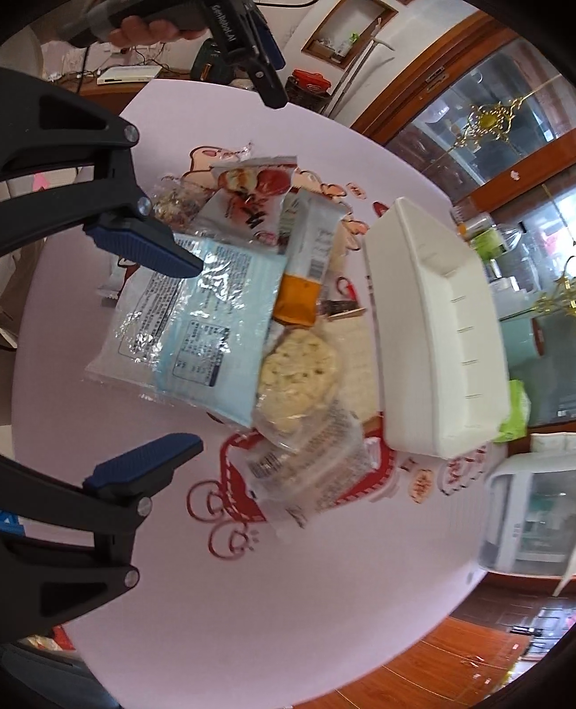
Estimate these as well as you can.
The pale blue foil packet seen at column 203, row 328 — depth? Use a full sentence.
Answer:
Looking through the camera, the pale blue foil packet seen at column 203, row 328 is about 7.2 in away.
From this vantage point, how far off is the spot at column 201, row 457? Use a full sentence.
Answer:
The depth at the spot at column 201, row 457 is 8.1 in.
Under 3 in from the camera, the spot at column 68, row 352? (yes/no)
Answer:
no
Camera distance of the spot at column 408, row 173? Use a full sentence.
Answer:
From the viewpoint of this photo, the spot at column 408, row 173 is 19.9 in away.
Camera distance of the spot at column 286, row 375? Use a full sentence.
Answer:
The depth at the spot at column 286, row 375 is 8.3 in.
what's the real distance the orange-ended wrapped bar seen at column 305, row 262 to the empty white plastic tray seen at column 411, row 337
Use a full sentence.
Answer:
Measured point to point, the orange-ended wrapped bar seen at column 305, row 262 and the empty white plastic tray seen at column 411, row 337 are 5.2 in apart.
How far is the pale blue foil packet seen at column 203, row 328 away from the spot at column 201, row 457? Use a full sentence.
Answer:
The 3D distance between the pale blue foil packet seen at column 203, row 328 and the spot at column 201, row 457 comes to 4.1 in.
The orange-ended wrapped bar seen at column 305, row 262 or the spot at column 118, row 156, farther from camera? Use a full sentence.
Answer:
Of the orange-ended wrapped bar seen at column 305, row 262 and the spot at column 118, row 156, the one sitting further away is the orange-ended wrapped bar seen at column 305, row 262.
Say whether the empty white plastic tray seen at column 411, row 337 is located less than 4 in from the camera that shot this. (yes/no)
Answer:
no
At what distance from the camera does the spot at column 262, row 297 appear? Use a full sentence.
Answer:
The distance between the camera and the spot at column 262, row 297 comes out to 8.0 in.
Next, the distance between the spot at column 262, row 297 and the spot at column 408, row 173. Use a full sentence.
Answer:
The spot at column 262, row 297 and the spot at column 408, row 173 sit about 24.6 in from each other.
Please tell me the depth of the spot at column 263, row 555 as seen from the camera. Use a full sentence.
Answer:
The depth at the spot at column 263, row 555 is 7.9 in.
